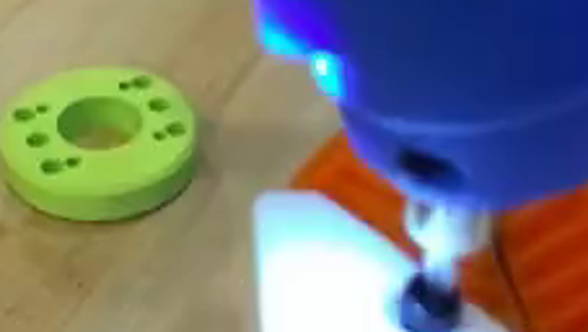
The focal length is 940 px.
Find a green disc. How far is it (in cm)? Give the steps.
Pixel: (99, 128)
Edge pixels: (1, 143), (195, 143)
Size in the image = 195 - 1 = 194 px
Physical size ≈ 8.3 cm
Distance from the camera = focal length × physical size / size in the image = 940 × 8.3 / 194 = 40.2 cm
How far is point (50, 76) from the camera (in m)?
0.477
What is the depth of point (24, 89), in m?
0.467
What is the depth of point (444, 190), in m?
0.112
